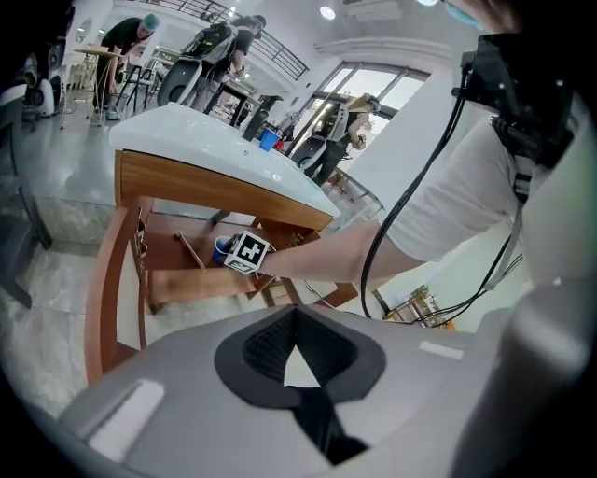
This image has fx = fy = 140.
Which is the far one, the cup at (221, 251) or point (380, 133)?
Point (380, 133)
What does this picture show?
An arm reaches toward an open wooden drawer beneath a white tabletop while other people work in a bright room behind.
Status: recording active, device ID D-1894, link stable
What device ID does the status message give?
D-1894
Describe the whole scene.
A fisheye view shows an arm reaching down to an open wooden drawer under a white tabletop, with a white marker cube at the hand. Several people are working in the bright, large room behind, where there are big windows and a railing. A grey surface with a black, pointed opening fills the foreground.
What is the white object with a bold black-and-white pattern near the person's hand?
A cube with printed markers
